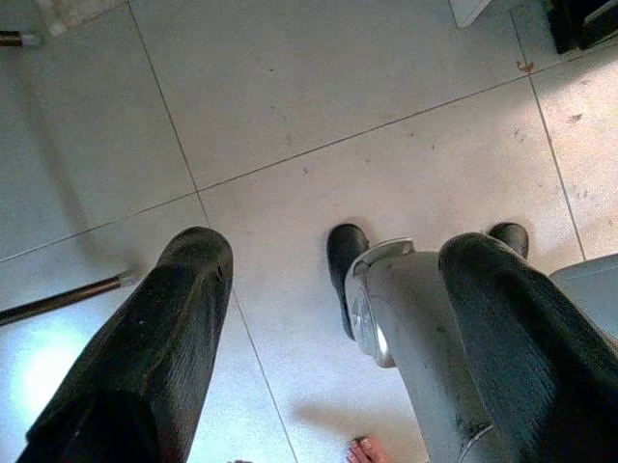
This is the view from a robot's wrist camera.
Estimate how far from the lens the spot at pixel 246,18 is. [cm] Answer: 60.4 centimetres.
depth of the spot at pixel 171,214
[cm] Answer: 63.1 centimetres.
Need depth of the spot at pixel 446,175 from the camera. [cm] Answer: 62.1 centimetres.
How much distance separates the camera from the spot at pixel 373,167? [cm] Answer: 62.2 centimetres.
Taking depth into account, what's the distance between the spot at pixel 490,149 and the spot at pixel 369,85? [cm] Answer: 21.5 centimetres.
What's the z-distance of the spot at pixel 490,149 from the camera? [cm] Answer: 61.8 centimetres.
